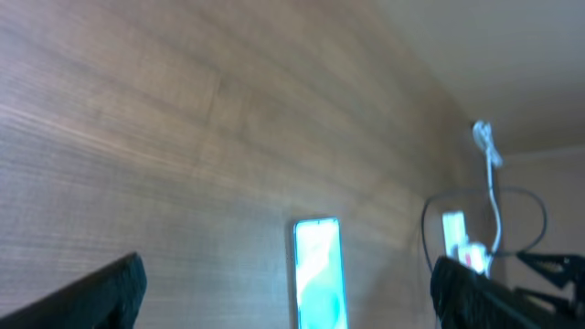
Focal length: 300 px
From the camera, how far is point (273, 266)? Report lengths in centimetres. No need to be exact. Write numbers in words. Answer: twenty-eight centimetres
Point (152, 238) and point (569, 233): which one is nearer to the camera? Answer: point (152, 238)
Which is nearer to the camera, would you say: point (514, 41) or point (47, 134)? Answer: point (47, 134)
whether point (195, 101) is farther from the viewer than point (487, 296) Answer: yep
